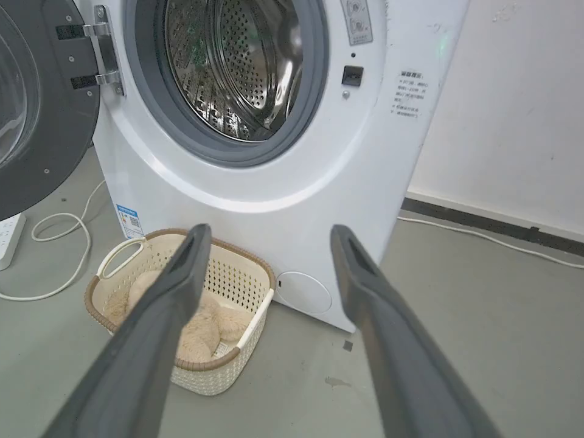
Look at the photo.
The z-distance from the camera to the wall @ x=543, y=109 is 29 inches.
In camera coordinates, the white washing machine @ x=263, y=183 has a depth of 20 inches.
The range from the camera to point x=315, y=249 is 20 inches.
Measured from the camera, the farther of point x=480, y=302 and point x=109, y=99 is point x=480, y=302.
